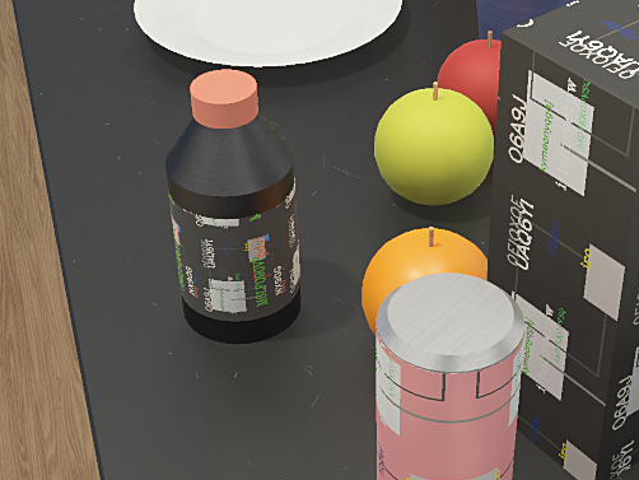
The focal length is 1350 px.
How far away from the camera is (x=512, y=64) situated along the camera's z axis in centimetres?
51.8

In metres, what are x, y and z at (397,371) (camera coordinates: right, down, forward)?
(0.027, 0.046, 0.472)

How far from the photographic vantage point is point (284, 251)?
2.134 feet

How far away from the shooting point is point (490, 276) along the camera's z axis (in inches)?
23.07

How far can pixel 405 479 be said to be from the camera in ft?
1.65

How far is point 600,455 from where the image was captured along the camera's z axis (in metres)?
0.57

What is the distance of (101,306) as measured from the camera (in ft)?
2.29

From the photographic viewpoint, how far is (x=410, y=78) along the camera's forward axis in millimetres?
868

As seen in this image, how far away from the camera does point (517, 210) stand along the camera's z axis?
0.55 meters

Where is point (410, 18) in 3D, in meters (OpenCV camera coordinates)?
(0.062, -0.152, 0.930)

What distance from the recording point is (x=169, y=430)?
2.049ft

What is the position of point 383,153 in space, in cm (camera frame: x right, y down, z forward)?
(3.5, -4.7, 73.4)
